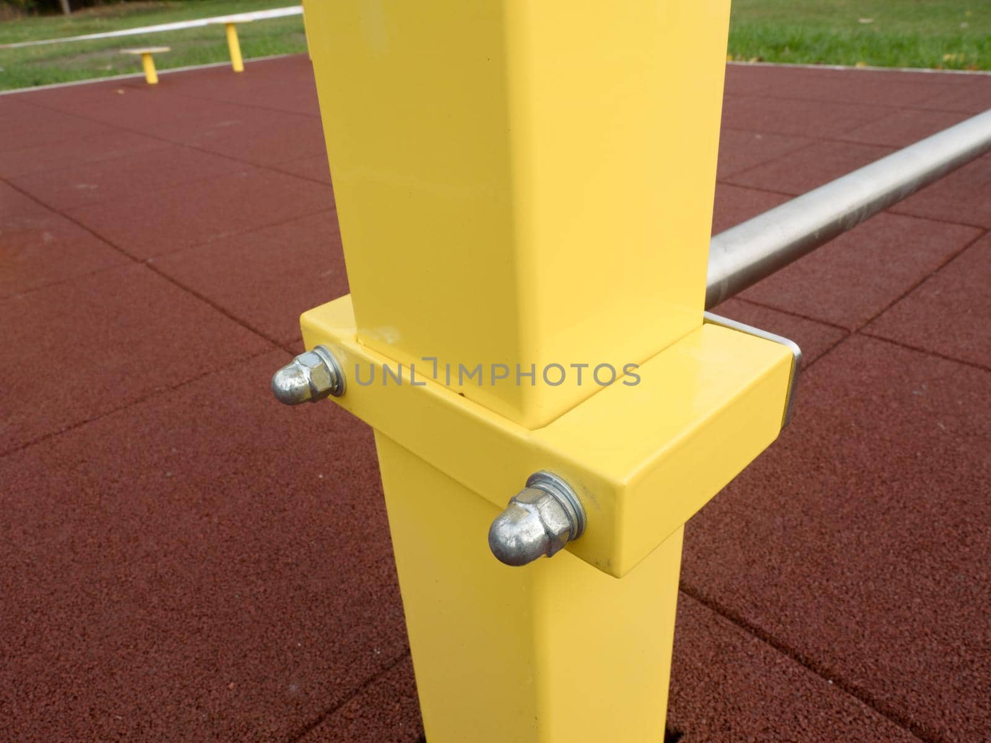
The actual distance between the yellow bracket located at column 594, row 438 and the chrome cap nut located at column 537, row 521 is close to 28 mm.
For the chrome cap nut located at column 537, row 521 versus the spot at pixel column 779, row 241, the deeper object is the spot at pixel column 779, row 241.
The spot at pixel column 584, row 493 lies at a distance from the spot at pixel column 680, row 83 of about 118 mm.
